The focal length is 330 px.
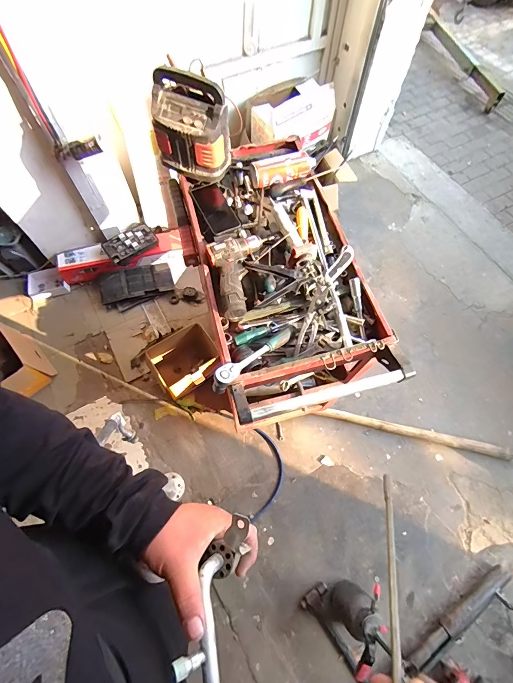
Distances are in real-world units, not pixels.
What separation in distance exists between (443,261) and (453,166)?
866 millimetres

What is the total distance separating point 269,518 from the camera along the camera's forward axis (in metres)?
1.30

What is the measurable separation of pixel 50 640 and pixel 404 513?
142.5cm

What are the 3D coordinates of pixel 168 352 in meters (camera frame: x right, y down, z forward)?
(-0.384, 0.048, 1.457)

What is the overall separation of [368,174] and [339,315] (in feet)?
5.35

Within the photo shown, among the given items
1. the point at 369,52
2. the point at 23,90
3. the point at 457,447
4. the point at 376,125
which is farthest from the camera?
the point at 376,125

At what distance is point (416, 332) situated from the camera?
1.64 m

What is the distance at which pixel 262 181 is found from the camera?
2.947 feet

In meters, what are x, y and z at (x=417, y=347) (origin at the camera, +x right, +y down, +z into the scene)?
(0.773, 0.029, 1.606)

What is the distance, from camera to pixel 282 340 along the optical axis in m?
0.77

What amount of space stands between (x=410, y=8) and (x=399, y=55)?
0.18m

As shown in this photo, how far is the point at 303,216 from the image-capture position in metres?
0.88

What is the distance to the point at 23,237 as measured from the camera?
58.34 inches

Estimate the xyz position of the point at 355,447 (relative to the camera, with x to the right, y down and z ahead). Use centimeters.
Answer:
(41.7, 44.9, 140.9)

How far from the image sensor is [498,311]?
166.5cm

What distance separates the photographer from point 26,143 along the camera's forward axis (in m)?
1.19

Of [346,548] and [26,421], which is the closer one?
[26,421]

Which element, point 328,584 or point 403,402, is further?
point 403,402

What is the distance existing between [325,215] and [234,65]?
1.21 metres

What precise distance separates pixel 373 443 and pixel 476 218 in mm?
1505

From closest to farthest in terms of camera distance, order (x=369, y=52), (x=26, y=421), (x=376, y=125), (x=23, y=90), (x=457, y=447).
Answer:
(x=26, y=421), (x=23, y=90), (x=457, y=447), (x=369, y=52), (x=376, y=125)

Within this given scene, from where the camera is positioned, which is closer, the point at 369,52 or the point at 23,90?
the point at 23,90

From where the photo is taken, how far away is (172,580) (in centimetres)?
33.8
